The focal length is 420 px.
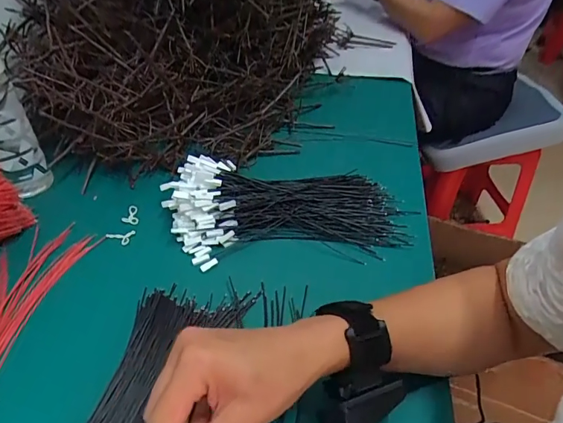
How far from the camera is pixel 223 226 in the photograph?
486 mm

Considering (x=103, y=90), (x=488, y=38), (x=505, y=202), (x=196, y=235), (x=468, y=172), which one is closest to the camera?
(x=196, y=235)

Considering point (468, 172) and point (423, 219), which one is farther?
point (468, 172)

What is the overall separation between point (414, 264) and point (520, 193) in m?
1.046

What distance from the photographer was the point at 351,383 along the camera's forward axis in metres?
0.308

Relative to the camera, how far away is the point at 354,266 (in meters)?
0.470

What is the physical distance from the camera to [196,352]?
0.255 m

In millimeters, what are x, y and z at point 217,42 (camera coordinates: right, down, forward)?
(-91, -240, 603)

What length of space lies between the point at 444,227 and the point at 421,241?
687 mm

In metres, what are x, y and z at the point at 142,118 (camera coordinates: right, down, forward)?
(-0.183, -0.122, 0.559)

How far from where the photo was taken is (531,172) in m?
1.259

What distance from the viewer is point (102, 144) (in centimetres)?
54.8

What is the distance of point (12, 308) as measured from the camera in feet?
1.385

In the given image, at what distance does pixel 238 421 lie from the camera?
255mm

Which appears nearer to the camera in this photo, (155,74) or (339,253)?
(339,253)

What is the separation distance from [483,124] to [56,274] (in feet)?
4.137

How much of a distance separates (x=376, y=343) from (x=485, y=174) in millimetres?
1151

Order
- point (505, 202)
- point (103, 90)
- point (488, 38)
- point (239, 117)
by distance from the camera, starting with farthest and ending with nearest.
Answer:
point (505, 202) > point (488, 38) > point (239, 117) > point (103, 90)

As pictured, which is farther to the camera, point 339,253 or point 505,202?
point 505,202

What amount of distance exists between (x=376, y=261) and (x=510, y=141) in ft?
3.035

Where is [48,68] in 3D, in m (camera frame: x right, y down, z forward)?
(-0.289, -0.178, 0.527)

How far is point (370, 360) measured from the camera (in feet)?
1.019

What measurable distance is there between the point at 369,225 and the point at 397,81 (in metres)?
0.431
